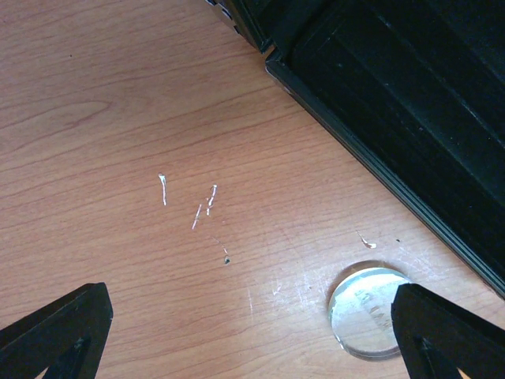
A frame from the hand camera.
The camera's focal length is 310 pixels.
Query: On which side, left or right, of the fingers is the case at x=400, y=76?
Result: Right
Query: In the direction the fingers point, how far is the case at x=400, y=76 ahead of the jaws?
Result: 4.2 inches
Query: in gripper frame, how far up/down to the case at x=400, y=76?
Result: Up by 2.3 inches
